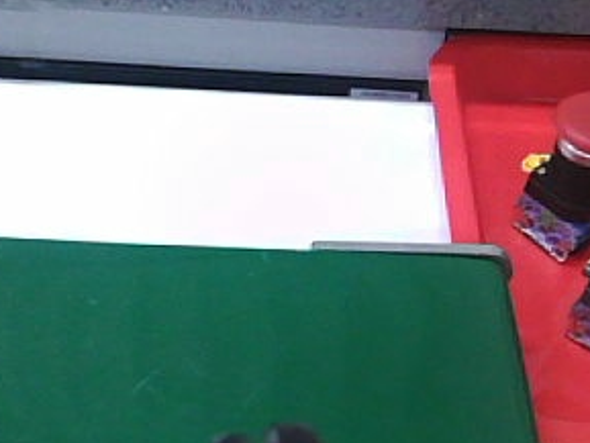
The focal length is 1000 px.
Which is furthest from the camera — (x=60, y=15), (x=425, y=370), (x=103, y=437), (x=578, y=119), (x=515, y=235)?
(x=60, y=15)

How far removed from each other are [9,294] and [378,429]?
14.2 centimetres

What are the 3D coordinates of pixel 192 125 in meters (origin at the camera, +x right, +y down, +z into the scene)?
(-0.055, -0.051, 0.538)

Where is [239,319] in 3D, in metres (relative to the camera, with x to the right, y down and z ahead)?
(-0.020, 0.036, 0.367)

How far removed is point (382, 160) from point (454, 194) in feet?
0.224

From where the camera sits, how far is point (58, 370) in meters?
0.346

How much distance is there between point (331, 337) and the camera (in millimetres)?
365

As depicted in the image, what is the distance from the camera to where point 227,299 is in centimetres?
37.2

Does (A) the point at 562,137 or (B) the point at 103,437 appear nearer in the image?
(B) the point at 103,437

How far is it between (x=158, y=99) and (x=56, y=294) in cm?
20.6

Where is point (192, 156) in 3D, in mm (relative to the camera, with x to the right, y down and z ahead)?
(-53, -34, 522)

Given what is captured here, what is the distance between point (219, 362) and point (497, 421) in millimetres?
98

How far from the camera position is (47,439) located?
32.8 centimetres

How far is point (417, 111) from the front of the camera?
557mm

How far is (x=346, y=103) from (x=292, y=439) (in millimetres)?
457

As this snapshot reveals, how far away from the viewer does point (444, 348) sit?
0.365 metres

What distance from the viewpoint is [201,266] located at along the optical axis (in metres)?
0.381

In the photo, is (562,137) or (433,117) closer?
(562,137)

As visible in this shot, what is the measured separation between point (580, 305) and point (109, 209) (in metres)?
0.225

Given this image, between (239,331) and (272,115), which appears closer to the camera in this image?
(239,331)

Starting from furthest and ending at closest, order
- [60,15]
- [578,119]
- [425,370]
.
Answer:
[60,15] → [578,119] → [425,370]

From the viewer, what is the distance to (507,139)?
0.542 m

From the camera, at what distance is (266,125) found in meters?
0.542
